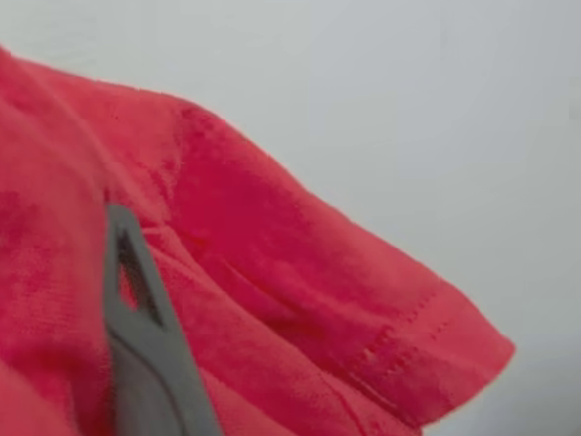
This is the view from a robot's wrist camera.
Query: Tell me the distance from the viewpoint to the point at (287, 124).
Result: I'd estimate 0.551 meters.
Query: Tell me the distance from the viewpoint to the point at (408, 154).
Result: I'd estimate 0.548 meters.
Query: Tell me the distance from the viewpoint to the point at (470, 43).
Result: I'd estimate 0.505 meters.
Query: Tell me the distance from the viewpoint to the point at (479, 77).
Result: I'd estimate 0.513 meters.
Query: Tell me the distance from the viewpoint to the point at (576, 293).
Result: I'd estimate 0.576 meters.
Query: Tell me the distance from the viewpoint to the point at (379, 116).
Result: I'd estimate 0.538 meters.
